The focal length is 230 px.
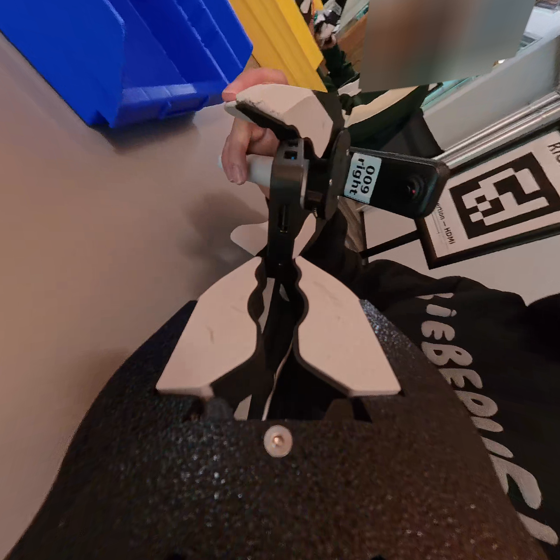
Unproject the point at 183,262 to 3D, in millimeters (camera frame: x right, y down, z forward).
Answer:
(-102, -19, 247)

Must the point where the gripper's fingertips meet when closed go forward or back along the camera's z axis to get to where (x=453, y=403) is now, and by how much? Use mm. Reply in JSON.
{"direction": "back", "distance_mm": 83}

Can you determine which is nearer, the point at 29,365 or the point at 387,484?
the point at 387,484

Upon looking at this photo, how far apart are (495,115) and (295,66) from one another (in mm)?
3939

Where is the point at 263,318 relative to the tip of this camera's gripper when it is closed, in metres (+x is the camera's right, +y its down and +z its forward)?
(-0.021, 0.062, 0.166)

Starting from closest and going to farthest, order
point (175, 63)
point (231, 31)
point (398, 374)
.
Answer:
point (398, 374), point (231, 31), point (175, 63)

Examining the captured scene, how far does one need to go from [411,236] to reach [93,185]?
0.676 meters

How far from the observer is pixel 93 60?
0.167 metres

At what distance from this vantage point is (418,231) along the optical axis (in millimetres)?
612

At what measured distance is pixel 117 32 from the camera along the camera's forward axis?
14.8 centimetres

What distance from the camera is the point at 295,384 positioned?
329 millimetres

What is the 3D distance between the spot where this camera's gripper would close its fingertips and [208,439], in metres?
0.105

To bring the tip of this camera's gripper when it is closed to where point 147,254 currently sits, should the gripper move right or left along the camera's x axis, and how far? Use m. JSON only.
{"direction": "left", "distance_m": 0.124}

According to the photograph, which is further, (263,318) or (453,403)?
(263,318)

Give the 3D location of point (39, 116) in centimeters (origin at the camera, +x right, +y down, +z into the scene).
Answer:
(-19.0, -12.9, 18.6)

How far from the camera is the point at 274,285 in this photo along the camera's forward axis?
0.355m

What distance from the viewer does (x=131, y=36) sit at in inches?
10.93

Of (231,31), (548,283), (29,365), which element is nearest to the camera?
(29,365)

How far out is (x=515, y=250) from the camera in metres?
2.274

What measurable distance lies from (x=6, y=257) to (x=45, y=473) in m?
0.133

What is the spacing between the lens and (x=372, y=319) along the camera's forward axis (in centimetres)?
8.5

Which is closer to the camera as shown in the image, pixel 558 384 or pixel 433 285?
pixel 558 384

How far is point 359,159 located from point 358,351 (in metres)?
0.200

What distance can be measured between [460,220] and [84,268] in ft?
2.291

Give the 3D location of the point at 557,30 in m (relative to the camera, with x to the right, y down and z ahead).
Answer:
(2.871, -2.587, 2.434)

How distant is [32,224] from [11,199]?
1.9cm

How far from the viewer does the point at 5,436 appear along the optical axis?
0.129 m
